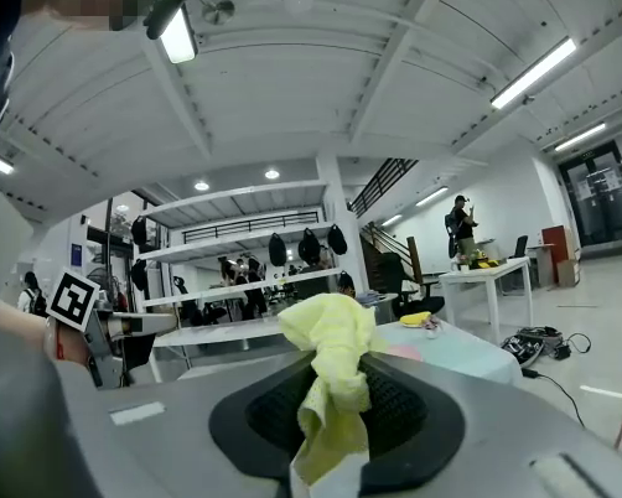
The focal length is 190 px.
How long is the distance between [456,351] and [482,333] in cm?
188.9

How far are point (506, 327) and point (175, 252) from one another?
3.38 m

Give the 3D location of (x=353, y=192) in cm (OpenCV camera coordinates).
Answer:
(168.3, -229.3, 725.5)

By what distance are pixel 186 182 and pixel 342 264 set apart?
552.7cm

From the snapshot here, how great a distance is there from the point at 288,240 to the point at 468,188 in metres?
4.32

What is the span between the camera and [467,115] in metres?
1.87

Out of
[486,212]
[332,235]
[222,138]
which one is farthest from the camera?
[486,212]

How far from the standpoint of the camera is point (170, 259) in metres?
1.77

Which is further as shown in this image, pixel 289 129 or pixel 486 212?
pixel 486 212

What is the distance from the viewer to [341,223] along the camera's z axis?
1673 mm

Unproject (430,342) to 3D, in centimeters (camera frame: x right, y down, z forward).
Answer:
(45.1, 36.2, 57.9)

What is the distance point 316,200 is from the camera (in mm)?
2147

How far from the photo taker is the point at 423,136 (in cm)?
248.0

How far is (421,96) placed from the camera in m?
1.69

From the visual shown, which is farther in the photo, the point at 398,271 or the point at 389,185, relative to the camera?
the point at 389,185

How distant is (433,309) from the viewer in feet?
5.37

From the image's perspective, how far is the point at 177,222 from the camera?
1967mm

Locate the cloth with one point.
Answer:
(331, 371)
